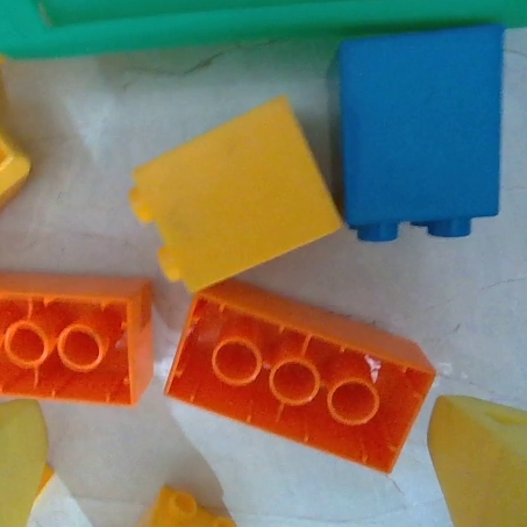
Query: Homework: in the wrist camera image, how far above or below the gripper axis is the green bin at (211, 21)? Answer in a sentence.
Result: In the tool frame, the up-or-down offset from the tool line to the green bin at (211, 21) is 7 centimeters up.
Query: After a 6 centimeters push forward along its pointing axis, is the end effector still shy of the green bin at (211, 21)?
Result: no
